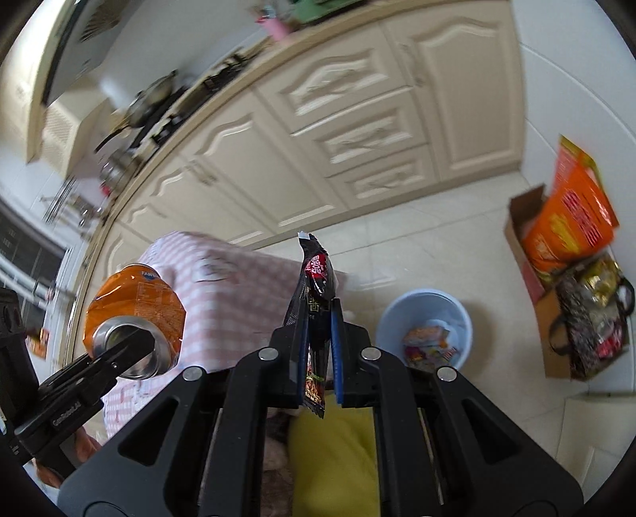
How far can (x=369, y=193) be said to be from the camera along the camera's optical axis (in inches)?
38.43

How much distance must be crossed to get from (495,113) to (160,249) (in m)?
1.032

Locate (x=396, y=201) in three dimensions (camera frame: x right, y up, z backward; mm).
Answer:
(333, 189, -1013)

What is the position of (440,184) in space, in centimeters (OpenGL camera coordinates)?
(49.4, 25.0, -90.0)

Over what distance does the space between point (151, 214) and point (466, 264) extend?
1.484 m

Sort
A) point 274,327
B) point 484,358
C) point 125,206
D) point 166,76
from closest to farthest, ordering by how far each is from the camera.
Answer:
point 274,327 < point 484,358 < point 166,76 < point 125,206

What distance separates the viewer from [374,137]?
736 mm

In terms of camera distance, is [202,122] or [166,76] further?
[166,76]

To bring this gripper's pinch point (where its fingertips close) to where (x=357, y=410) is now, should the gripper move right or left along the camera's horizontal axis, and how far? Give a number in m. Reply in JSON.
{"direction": "right", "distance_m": 0.069}

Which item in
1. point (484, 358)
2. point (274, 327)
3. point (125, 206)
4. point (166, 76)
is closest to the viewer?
point (274, 327)

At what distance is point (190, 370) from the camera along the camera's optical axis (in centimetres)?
6.6

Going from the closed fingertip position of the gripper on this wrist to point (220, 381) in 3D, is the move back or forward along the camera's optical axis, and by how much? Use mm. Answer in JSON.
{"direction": "back", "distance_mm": 59}

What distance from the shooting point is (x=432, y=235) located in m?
0.898

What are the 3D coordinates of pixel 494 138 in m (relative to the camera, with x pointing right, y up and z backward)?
(0.638, 0.390, -0.664)

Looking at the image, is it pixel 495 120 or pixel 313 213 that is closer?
pixel 495 120

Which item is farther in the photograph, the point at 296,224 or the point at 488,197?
the point at 296,224

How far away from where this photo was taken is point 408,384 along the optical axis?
63 mm

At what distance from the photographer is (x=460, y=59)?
1.490 feet

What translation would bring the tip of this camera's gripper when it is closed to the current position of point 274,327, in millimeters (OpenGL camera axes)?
(-67, -84, -215)

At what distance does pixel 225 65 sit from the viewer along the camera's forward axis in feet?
2.449

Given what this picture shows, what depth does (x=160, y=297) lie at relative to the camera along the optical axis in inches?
7.20

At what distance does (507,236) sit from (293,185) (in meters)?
0.833

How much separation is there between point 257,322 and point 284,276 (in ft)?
0.388

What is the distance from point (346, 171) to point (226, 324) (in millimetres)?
741

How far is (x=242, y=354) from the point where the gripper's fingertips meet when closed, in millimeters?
177

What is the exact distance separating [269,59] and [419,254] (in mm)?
838

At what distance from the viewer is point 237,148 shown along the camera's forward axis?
30.77 inches
